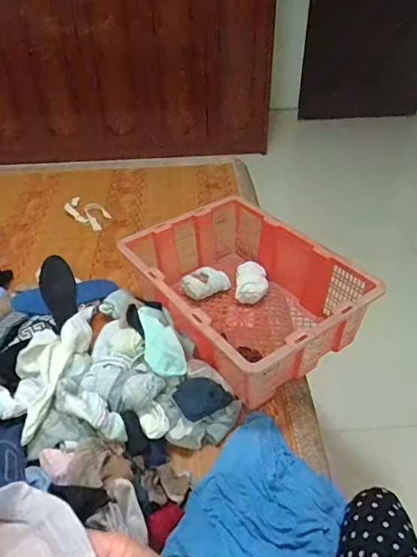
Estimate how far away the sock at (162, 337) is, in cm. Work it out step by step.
Edge pixels: (157, 309), (166, 377)
Physical size: about 13.5 cm
Size in pixels = sqrt((166 - 157)^2 + (377 - 309)^2) = 69 px
Focal length: about 440 px
Depth = focal length * physical size / size in pixels = 440 * 13.5 / 69 = 86.1 cm
